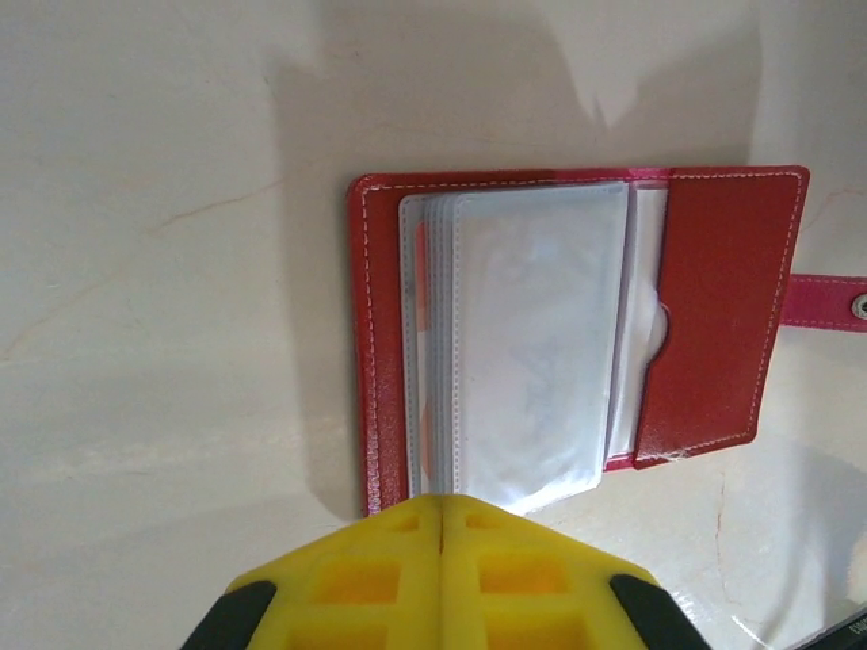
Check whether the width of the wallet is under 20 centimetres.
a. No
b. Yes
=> b
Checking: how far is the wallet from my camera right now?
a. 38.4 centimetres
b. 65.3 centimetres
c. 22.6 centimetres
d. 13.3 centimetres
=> d
